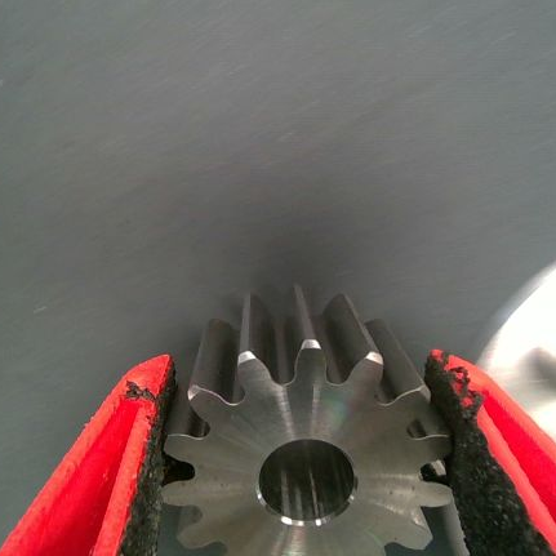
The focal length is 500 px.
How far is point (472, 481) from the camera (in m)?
0.07
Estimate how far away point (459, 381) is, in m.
0.08
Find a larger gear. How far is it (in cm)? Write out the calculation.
Position in the image: (306, 432)
Opposite edges: (169, 421), (439, 421)
Span in the image = 439 - 169 = 270 px
Real span ~ 4.4 cm
Distance from the camera = focal length * real span / span in the image = 500 * 4.4 / 270 = 8.1 cm
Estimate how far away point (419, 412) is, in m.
0.08
